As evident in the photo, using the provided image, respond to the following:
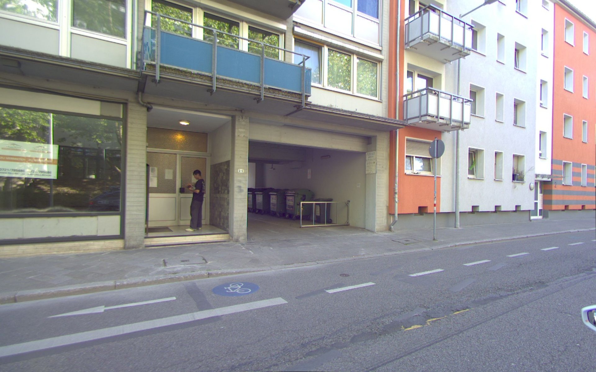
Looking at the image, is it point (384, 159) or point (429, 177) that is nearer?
point (384, 159)

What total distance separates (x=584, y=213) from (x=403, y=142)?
1841cm

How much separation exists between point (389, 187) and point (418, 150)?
7.98ft

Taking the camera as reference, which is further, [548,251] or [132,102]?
[548,251]

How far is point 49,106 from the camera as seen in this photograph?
6.46 meters

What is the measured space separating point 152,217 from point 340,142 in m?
6.70

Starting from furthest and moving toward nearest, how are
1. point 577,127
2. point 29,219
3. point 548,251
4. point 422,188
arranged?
point 577,127, point 422,188, point 548,251, point 29,219

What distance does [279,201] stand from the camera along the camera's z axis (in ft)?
50.8

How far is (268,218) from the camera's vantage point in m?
13.7

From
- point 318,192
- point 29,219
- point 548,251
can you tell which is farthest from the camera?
point 318,192

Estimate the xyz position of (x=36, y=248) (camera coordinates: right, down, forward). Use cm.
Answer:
(-545, 120, 630)

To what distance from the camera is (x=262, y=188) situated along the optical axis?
59.6 ft

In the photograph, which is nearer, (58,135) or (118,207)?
(118,207)

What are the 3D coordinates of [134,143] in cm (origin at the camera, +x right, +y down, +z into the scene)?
(-388, -101, 714)

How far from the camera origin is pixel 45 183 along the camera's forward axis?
1674 cm

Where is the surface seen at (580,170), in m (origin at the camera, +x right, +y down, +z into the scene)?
(18.50, -1.11, 20.19)

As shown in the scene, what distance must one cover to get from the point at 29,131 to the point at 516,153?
72.7 ft

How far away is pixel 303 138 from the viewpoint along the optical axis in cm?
1009

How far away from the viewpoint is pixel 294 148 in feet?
50.0

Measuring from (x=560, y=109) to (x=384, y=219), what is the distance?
15496mm

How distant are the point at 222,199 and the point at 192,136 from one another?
228cm

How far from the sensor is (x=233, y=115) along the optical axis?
27.4 ft

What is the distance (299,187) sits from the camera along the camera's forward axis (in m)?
14.2
